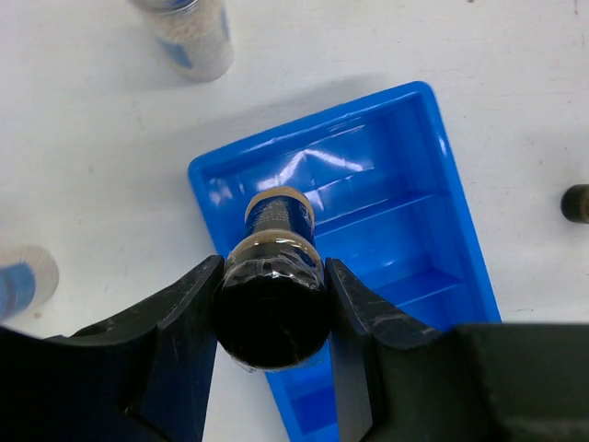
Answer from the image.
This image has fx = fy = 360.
Query: How distant is point (125,62) from the dark jar at pixel (273,295)? Give it in inches. Answer in a sentence.
Result: A straight line from the dark jar at pixel (273,295) to point (125,62) would be 12.7 inches long.
Query: what's the real distance point (416,17) to point (182,130)
Give it in inches. Answer in a sentence.
Result: The actual distance between point (416,17) and point (182,130) is close to 10.1 inches.
Query: is point (416,17) closer than 30 inches to the camera
True or false?
Result: True
